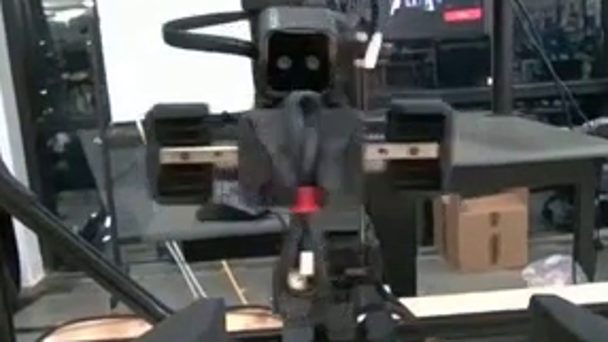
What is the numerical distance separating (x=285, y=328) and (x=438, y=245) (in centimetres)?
276.9

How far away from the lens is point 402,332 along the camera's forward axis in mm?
737

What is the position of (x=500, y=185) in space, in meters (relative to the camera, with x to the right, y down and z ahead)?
(0.310, 0.024, 1.072)

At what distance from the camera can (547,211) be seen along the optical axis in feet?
11.497

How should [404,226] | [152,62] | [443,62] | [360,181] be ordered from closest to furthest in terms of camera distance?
[360,181]
[404,226]
[152,62]
[443,62]

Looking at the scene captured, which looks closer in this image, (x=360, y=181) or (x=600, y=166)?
(x=360, y=181)

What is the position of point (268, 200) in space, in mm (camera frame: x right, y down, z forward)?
(-21, 19, 424)

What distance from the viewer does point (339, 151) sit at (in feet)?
1.342

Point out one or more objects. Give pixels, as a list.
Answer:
- red tie (307, 202)

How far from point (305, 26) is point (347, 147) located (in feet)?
0.298

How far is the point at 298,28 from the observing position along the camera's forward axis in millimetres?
447

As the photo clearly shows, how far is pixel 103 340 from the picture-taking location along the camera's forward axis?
765 millimetres

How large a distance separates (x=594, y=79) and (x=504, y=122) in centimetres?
244.5

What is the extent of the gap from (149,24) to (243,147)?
2.808 m

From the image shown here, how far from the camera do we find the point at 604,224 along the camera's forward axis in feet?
11.417

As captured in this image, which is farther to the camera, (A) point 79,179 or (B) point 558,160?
(A) point 79,179

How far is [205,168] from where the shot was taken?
42.9 centimetres

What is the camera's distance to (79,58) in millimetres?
3669
